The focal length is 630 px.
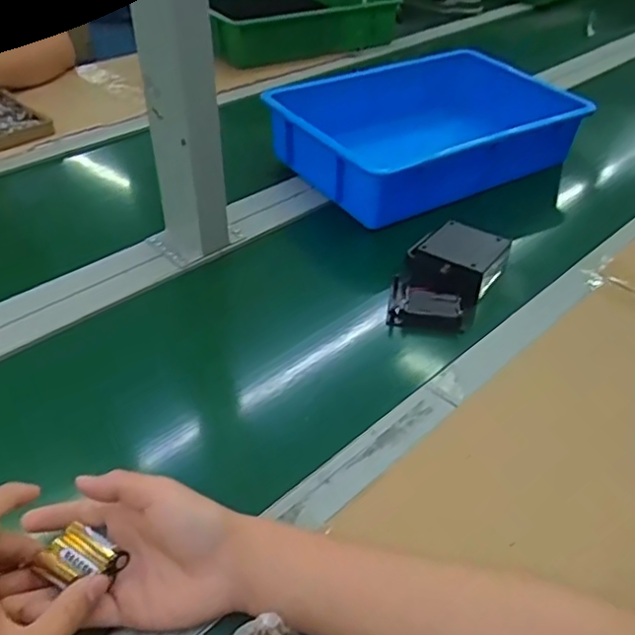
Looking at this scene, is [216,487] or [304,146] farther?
[216,487]

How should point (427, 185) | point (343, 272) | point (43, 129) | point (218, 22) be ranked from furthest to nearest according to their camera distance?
point (218, 22) → point (43, 129) → point (343, 272) → point (427, 185)

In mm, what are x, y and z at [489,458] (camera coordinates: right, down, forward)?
(316, 258, 1152)

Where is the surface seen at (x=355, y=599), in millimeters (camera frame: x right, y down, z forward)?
(22, 165, 368)

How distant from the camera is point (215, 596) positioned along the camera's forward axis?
394 millimetres

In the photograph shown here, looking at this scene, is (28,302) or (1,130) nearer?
(28,302)

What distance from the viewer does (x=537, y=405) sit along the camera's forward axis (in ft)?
3.33

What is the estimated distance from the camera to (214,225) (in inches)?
28.20

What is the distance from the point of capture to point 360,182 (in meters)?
0.77

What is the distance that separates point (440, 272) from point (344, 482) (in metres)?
0.28

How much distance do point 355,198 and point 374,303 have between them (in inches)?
6.05

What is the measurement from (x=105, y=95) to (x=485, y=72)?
0.66 m

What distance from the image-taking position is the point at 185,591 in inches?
15.60

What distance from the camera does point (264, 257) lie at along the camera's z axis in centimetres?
90.0

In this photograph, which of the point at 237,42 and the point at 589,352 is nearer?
the point at 589,352

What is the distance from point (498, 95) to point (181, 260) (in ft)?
2.02

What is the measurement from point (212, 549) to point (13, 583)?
0.427ft

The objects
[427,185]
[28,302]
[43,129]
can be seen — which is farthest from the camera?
[43,129]

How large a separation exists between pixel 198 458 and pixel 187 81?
0.63 metres

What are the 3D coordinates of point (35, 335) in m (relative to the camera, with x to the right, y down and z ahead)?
(-0.308, 0.020, 0.685)

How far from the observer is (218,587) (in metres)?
0.39

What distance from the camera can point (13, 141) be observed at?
0.95 metres

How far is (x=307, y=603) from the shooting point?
376mm
